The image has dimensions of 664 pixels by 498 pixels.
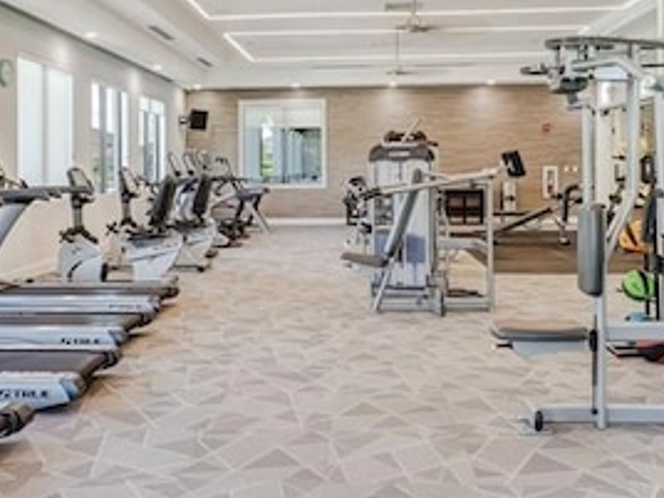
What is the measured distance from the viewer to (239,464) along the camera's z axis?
11.2 feet

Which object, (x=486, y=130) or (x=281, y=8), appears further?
(x=486, y=130)

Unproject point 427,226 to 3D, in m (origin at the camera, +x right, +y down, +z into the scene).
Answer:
(0.89, -0.23, 7.00)

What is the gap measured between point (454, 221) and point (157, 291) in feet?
24.8

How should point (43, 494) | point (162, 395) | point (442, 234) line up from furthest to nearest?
point (442, 234)
point (162, 395)
point (43, 494)

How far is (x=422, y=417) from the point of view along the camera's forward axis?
403cm

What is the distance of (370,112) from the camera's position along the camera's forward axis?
16.7 metres

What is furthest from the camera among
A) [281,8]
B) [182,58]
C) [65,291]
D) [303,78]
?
[303,78]

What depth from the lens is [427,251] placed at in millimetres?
7061

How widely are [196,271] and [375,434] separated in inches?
233

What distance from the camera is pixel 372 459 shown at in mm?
3474

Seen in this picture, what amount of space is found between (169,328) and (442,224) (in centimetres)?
327

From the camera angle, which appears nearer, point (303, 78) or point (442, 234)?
point (442, 234)

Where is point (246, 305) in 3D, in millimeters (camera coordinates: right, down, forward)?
(-808, 514, 7082)

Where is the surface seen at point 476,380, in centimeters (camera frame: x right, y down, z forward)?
(89, 79, 472)

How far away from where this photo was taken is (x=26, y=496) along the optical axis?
3065 millimetres

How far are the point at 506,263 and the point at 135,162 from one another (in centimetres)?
673

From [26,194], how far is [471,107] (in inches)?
477

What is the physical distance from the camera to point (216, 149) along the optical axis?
16.9 m

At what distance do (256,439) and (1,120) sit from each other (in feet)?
20.3

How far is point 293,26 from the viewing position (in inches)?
450

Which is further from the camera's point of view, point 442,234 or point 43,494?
point 442,234

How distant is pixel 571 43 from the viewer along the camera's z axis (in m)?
4.02
